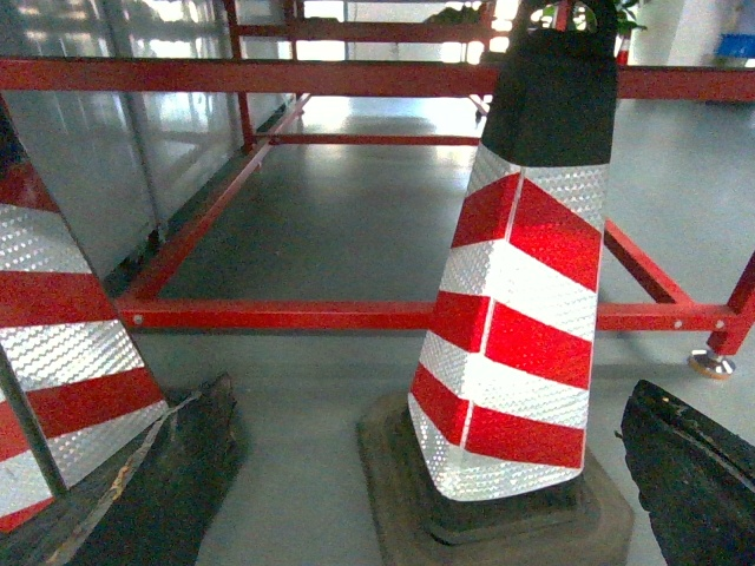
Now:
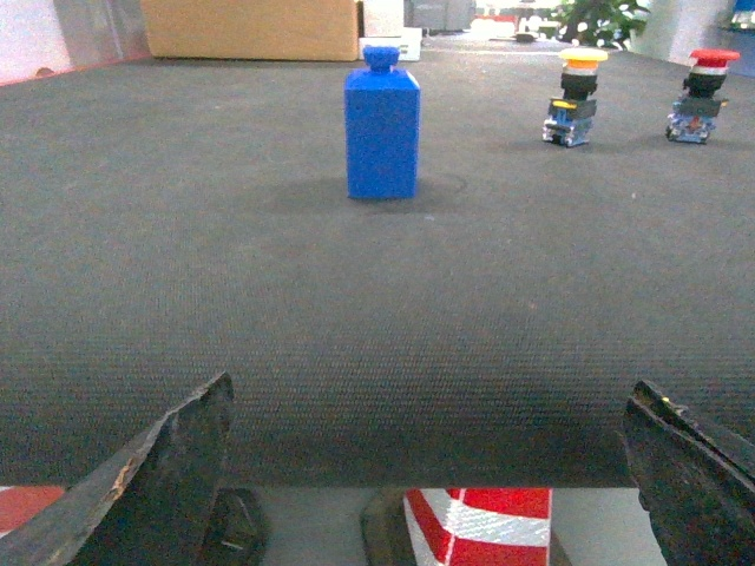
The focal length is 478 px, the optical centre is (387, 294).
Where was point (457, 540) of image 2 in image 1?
[476, 408]
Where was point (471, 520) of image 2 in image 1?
[495, 378]
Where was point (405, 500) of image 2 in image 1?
[409, 397]
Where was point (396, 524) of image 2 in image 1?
[399, 430]
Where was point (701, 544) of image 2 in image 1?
on the gripper
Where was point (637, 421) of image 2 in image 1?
on the gripper
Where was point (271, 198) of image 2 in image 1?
out of view
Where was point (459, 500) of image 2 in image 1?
[480, 346]
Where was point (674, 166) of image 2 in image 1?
out of view
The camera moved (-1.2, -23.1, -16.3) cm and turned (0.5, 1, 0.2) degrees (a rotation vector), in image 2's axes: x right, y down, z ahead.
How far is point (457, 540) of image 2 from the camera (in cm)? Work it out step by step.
Same point in image 1: (476, 408)
Lens distortion: small
Without the rotation = (476, 408) rotated by (-0.5, -1, -0.2) degrees = (468, 412)
Shift in y = 412 − 540 = -128 px
Pixels from centre = 412 − 294 = 118 px
Depth = (focal length × move down − pixels from centre × move ahead) / shift = (478 × (-23.1) − 118 × (-16.3)) / (-128) = (-11041.8 − (-1923.4)) / (-128) = -9118.4 / (-128) = 71.2 cm
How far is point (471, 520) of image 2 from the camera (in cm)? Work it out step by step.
Same point in image 1: (495, 378)
Lens distortion: small
Without the rotation = (495, 378) rotated by (-0.5, -1, -0.2) degrees = (487, 382)
Shift in y = 382 − 520 = -138 px
Pixels from centre = 382 − 294 = 88 px
Depth = (focal length × move down − pixels from centre × move ahead) / shift = (478 × (-23.1) − 88 × (-16.3)) / (-138) = (-11041.8 − (-1434.4)) / (-138) = -9607.4 / (-138) = 69.6 cm
